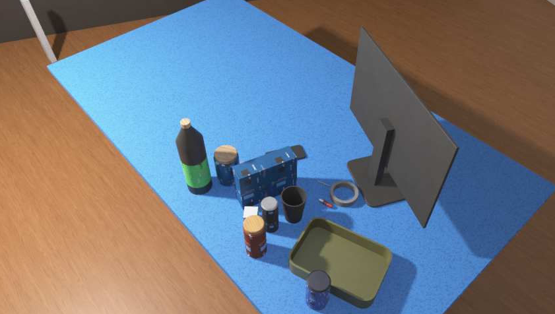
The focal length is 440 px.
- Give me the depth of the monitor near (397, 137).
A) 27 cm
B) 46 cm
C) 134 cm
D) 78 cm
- C)
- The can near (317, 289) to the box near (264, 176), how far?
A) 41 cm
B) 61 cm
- A)
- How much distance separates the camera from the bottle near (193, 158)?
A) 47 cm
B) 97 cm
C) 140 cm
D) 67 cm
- C)
